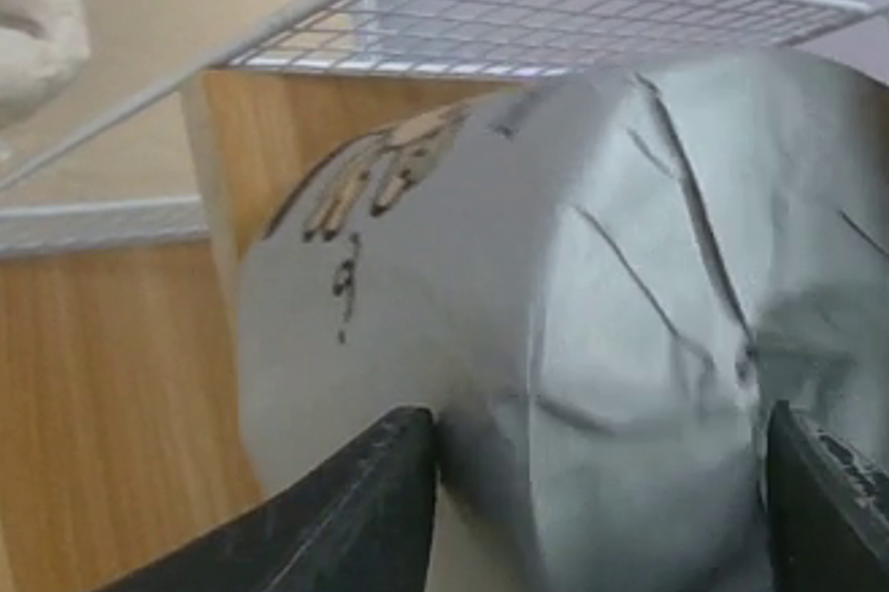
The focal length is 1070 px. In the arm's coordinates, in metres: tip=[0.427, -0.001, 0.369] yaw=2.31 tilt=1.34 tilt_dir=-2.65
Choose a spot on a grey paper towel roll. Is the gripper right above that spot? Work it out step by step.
Grey paper towel roll: pixel (593, 266)
Where the gripper would land: (595, 409)
Gap right in the picture ≈ -0.020 m
Gap up in the picture ≈ 0.010 m
Picture right, in the arm's axes = (cos(yaw), sin(yaw)) = (cos(2.31), sin(2.31)) = (-0.674, 0.739)
Picture up, in the arm's axes = (-sin(yaw), cos(yaw)) = (-0.739, -0.674)
Move = gap right × picture right + gap up × picture up = -0.020 × (-0.674, 0.739) + 0.010 × (-0.739, -0.674) = (0.006, -0.022) m
New position = tip + move = (0.427, -0.001) + (0.006, -0.022) = (0.433, -0.023) m
Distance to move = √(0.006² + (-0.022)²) = 0.023 m
Lined up (within 0.02 m)? 0.023 ≥ 0.02, so no
